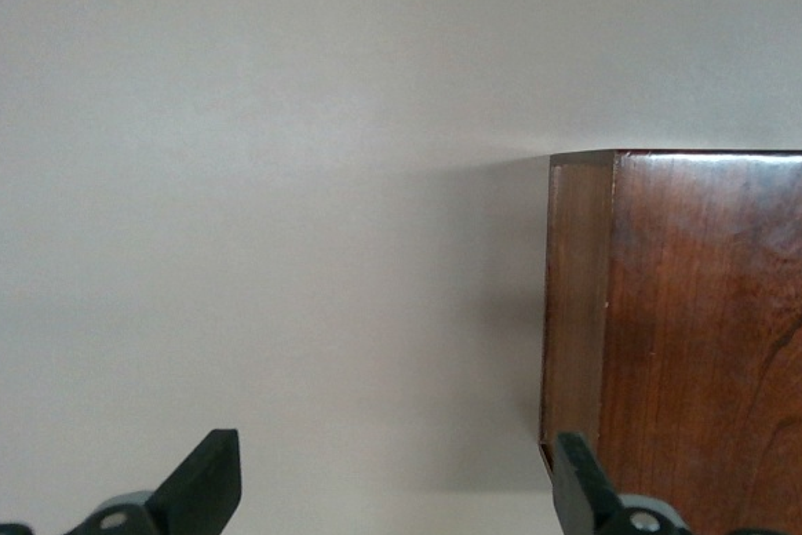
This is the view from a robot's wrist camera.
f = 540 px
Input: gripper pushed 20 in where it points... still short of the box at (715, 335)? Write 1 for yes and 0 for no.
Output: 0
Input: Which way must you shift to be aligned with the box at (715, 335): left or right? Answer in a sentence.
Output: To grasp the box at (715, 335), the jaws have to slide right.
